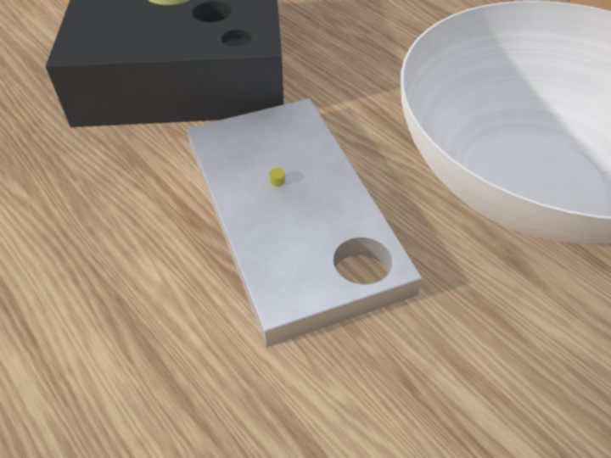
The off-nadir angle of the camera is 40°.
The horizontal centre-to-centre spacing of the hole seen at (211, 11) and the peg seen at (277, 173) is 6 inches.
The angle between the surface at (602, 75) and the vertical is 37°.
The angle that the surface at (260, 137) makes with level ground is 0°.
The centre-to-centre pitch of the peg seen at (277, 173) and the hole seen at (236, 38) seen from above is 5 inches.
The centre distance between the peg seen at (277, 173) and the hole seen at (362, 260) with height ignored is 3 inches.
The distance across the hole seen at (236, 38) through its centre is 1 inch.
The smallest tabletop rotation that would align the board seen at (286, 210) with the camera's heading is 21°.
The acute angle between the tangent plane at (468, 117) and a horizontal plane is 43°.
